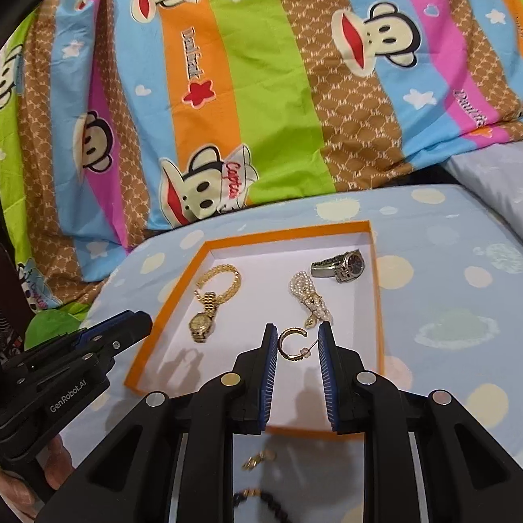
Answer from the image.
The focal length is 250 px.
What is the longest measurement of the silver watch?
~0.05 m.
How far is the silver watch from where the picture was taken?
~0.23 m.
